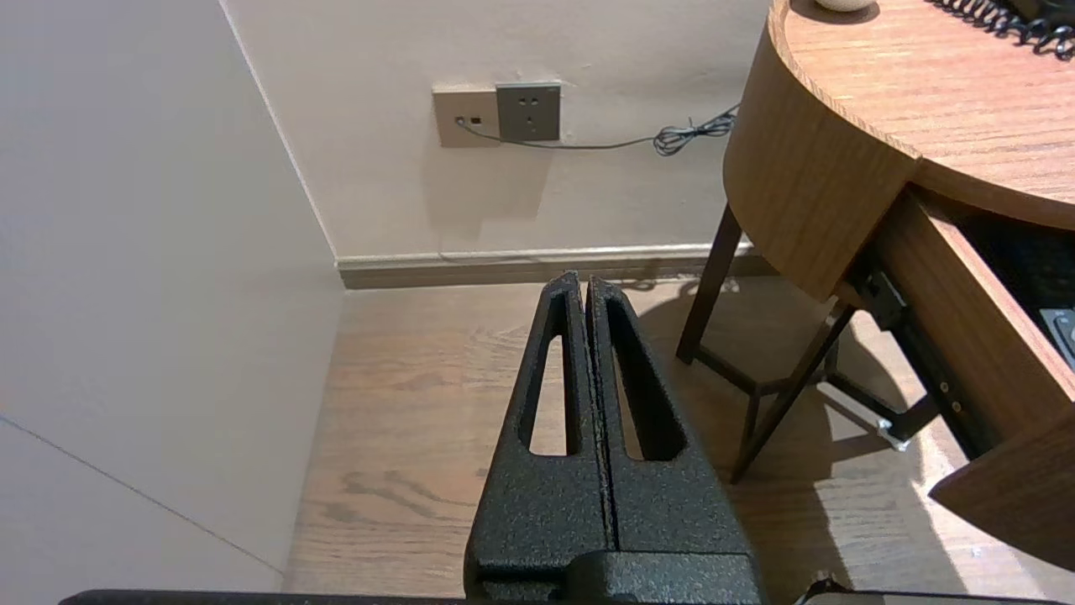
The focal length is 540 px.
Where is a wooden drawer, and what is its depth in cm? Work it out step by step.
Position in the image: (1013, 372)
Opposite edges: (932, 339), (1004, 287)
Apparent size = √((1004 - 932)² + (339 - 287)²) = 89 px
Physical size ≈ 5.6 cm
Depth = focal length · physical size / apparent size = 540 · 5.6 / 89 = 34.0 cm
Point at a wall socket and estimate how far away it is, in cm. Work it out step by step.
Position in the image: (513, 112)
Opposite edges: (436, 119), (560, 111)
Apparent size = √((560 - 436)² + (119 - 111)²) = 124 px
Physical size ≈ 17.5 cm
Depth = focal length · physical size / apparent size = 540 · 17.5 / 124 = 76.2 cm
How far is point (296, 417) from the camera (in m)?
0.789
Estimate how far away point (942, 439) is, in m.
0.842
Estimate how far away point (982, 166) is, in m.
0.351
